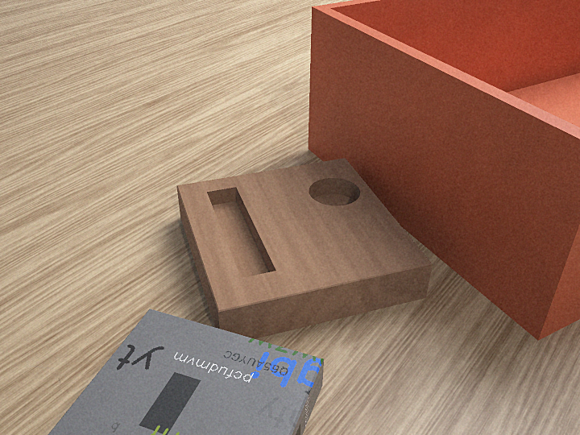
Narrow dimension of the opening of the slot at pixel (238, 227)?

About 0.016 m.

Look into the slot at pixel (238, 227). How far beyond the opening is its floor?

About 0.009 m.

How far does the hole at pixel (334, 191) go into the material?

About 0.010 m.

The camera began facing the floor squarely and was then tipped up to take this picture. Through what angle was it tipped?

About 55°.

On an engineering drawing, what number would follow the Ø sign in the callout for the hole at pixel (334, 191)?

About 0.028 m.

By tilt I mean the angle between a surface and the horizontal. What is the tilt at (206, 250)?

About 0°.

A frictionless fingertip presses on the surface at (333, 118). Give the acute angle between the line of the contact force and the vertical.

About 90°.

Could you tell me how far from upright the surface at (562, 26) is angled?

About 0°.

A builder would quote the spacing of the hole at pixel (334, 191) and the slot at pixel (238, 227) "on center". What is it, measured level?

About 0.060 m.

